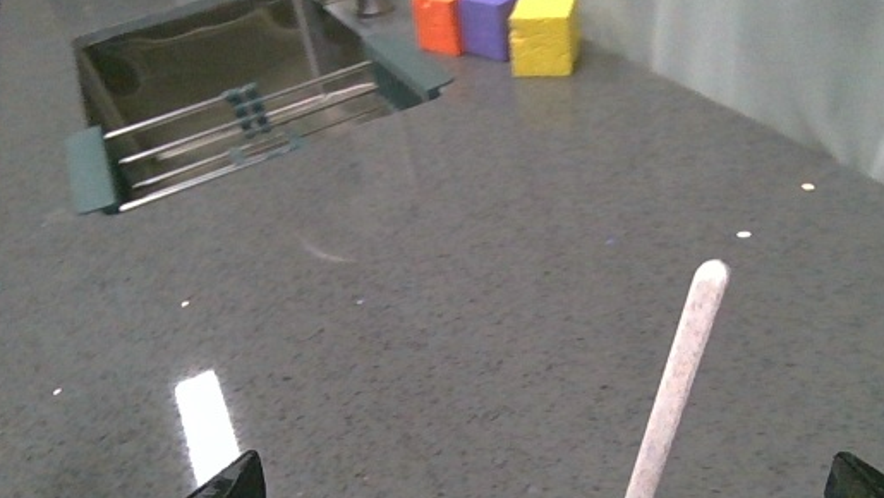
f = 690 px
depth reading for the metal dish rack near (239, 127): 784 mm
